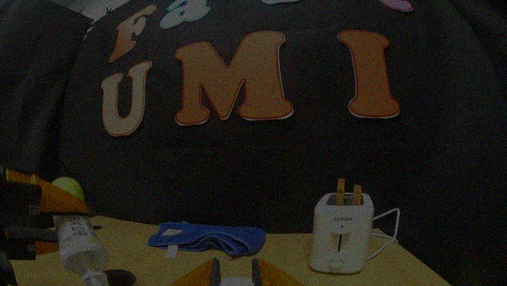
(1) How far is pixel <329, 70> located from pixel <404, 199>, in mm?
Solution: 434mm
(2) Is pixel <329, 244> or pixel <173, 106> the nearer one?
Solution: pixel <329, 244>
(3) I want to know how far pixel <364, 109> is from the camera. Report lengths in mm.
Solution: 500mm
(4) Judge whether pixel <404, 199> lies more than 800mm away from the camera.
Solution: no
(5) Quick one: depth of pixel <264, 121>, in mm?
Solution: 587mm
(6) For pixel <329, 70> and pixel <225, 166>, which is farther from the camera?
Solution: pixel <225, 166>
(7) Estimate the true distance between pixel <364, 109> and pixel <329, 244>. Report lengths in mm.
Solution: 371mm
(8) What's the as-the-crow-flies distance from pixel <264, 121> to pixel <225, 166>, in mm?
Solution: 183mm
